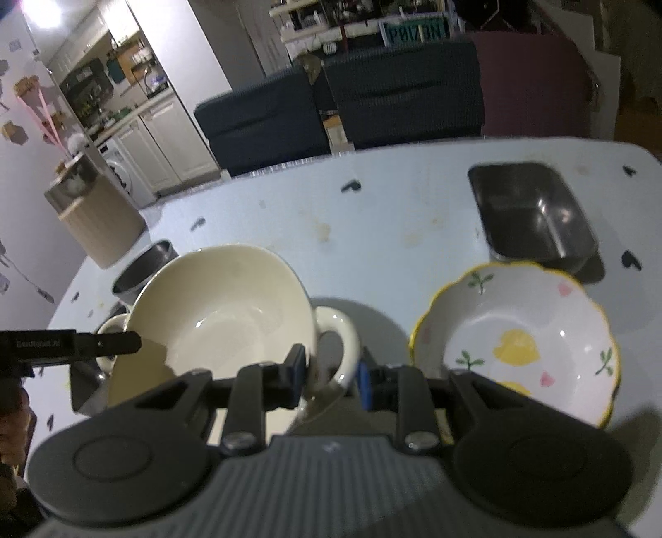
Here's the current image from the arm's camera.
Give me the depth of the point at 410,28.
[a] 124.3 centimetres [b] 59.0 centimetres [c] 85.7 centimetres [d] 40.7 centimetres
a
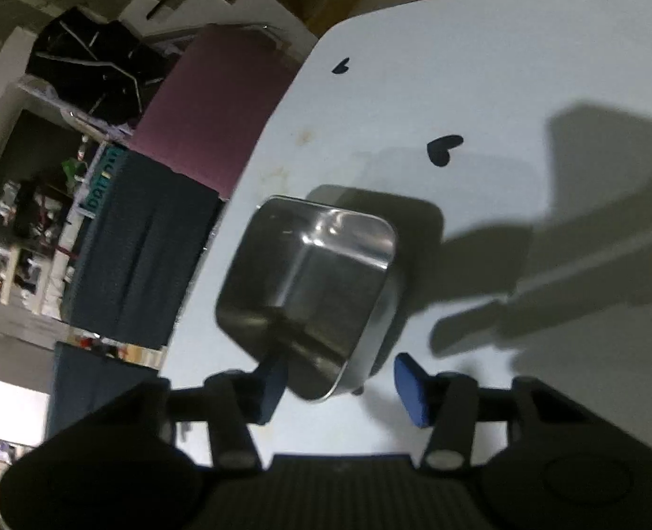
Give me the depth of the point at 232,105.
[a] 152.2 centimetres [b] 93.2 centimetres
a
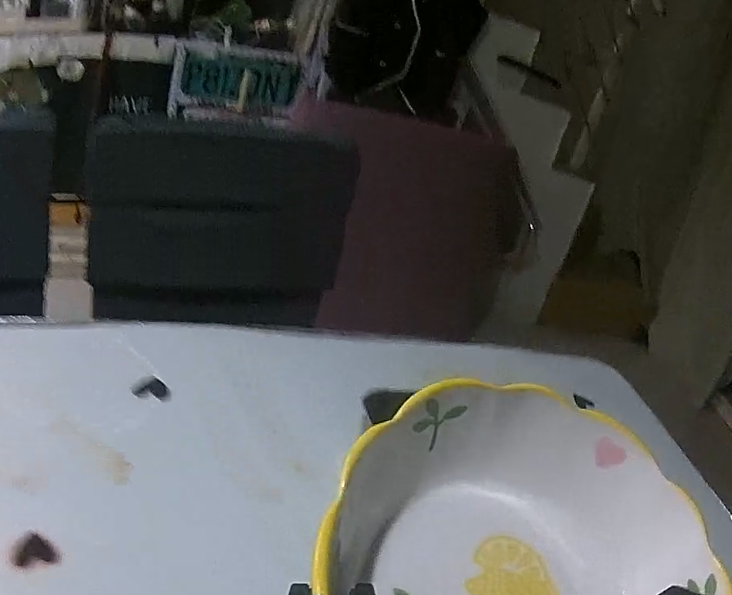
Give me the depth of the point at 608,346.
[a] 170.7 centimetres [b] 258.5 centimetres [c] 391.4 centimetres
b
